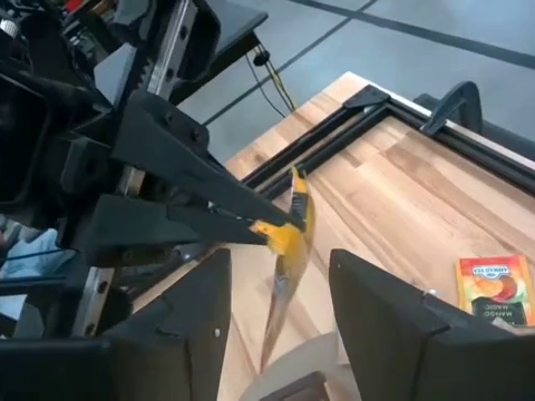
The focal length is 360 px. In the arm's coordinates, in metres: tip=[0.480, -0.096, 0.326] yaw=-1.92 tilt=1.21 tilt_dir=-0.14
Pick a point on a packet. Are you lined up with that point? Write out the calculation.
Packet: pixel (285, 227)
Spot straight below the gripper: below the image
Error right in the image ≈ -0.003 m
Error up in the image ≈ 0.026 m
Image right, in the arm's axes = (cos(yaw), sin(yaw)) = (cos(-1.92), sin(-1.92)) = (-0.342, -0.940)
Image up, in the arm's axes = (-sin(yaw), cos(yaw)) = (0.940, -0.342)
Move = error right × image right + error up × image up = -0.003 × (-0.342, -0.940) + 0.026 × (0.940, -0.342) = (0.025, -0.006) m
Target = tip + move = (0.480, -0.096) + (0.025, -0.006) = (0.505, -0.102) m
Length of the move = √(0.025² + (-0.006)²) = 0.026 m
Lined up (within 0.02 m)? 0.026 ≥ 0.02, so no
